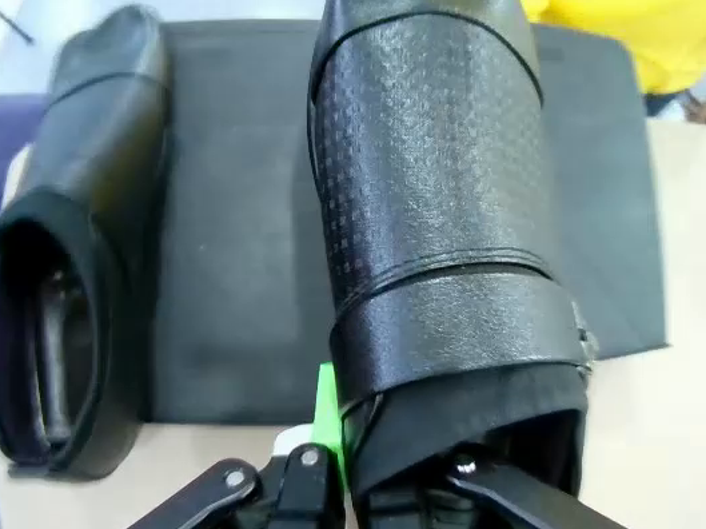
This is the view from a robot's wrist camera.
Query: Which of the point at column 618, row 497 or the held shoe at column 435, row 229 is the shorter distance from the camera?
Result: the held shoe at column 435, row 229
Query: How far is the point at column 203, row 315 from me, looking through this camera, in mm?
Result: ~266 mm
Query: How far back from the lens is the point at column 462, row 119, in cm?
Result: ~11.2 cm
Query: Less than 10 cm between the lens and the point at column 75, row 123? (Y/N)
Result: N
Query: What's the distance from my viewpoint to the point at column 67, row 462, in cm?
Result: ~16.2 cm
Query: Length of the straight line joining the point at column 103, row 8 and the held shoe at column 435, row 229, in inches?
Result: ~77.5 in
